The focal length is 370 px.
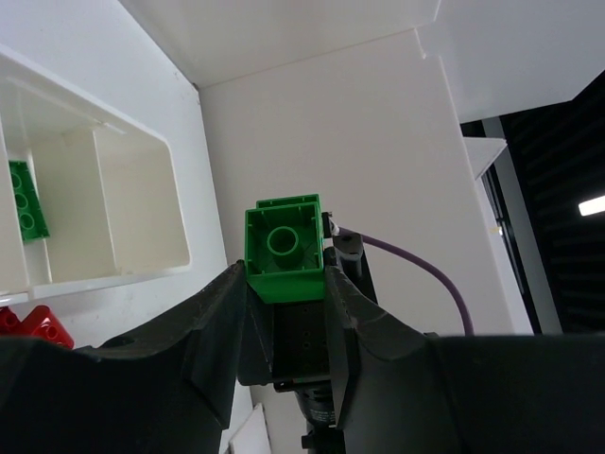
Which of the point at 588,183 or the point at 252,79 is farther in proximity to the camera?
the point at 588,183

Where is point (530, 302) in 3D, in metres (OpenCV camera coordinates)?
(2.145, 0.662, 3.471)

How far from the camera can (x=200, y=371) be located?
0.257 ft

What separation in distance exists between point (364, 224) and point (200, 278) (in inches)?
13.91

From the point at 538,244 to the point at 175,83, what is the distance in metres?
3.761

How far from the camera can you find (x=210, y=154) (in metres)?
0.849

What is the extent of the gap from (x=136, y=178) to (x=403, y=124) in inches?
23.09

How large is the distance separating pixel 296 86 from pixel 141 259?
1.960ft

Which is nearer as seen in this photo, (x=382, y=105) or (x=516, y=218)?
(x=382, y=105)

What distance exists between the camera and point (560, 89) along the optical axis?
1.228 meters

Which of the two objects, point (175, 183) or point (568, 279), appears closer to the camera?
point (175, 183)

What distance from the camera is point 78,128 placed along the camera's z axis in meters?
0.303

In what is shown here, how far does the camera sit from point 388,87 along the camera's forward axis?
0.802 meters

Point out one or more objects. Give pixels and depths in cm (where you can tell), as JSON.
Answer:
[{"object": "white tray", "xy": [113, 276]}, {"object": "green brick", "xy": [281, 247], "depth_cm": 16.7}]

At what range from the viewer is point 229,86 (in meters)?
0.859

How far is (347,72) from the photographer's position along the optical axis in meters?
0.819

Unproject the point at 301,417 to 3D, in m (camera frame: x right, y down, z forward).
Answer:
(-0.007, 0.386, 0.767)

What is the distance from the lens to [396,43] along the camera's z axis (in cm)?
80.8
